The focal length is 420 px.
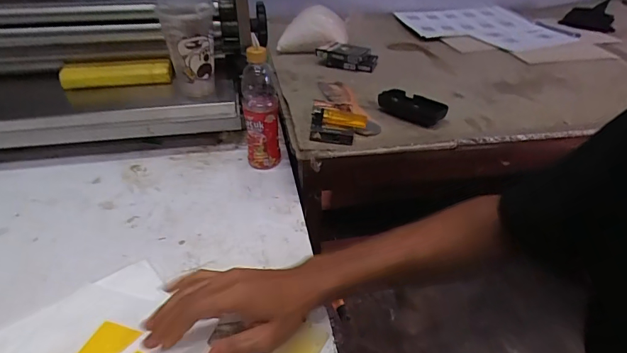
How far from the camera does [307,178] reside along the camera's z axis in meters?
0.62

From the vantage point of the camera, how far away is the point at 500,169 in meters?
0.69

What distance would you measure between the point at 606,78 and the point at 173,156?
2.831 feet

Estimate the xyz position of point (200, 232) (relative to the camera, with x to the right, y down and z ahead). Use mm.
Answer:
(-157, 77, 581)

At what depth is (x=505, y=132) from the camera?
2.100 ft

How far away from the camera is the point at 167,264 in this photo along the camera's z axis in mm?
527

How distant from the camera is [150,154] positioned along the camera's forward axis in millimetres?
777

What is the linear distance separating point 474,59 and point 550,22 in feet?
1.40

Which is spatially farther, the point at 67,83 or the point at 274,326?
the point at 67,83

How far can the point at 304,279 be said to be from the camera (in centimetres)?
39.9

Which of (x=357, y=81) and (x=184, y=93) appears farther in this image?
(x=357, y=81)

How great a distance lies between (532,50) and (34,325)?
3.334ft

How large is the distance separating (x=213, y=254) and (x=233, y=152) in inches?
11.03

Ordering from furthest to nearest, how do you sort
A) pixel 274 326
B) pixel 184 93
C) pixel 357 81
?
pixel 357 81 → pixel 184 93 → pixel 274 326

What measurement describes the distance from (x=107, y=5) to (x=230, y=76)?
240 millimetres

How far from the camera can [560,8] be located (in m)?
1.19

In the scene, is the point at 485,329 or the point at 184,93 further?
the point at 485,329

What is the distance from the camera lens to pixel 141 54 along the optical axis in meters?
0.80

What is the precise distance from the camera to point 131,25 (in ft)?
2.47

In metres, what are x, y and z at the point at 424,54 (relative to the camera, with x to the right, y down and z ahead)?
(0.248, -0.274, 0.937)

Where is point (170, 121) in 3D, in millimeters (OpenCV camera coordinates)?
(-248, -95, 727)

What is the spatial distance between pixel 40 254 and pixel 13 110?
53.4cm

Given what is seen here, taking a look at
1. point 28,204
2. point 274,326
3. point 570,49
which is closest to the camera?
point 274,326
